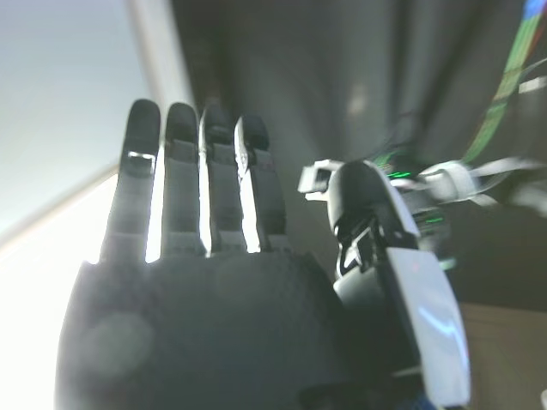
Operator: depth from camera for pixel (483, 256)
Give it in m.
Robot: 0.897 metres
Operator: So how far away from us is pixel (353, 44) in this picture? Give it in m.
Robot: 0.643 metres
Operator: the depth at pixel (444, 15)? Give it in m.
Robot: 0.604 metres
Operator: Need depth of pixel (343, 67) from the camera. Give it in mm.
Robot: 670 millimetres
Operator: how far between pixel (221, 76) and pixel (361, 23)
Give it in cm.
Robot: 34.6 centimetres
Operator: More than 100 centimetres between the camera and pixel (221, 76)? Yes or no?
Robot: No
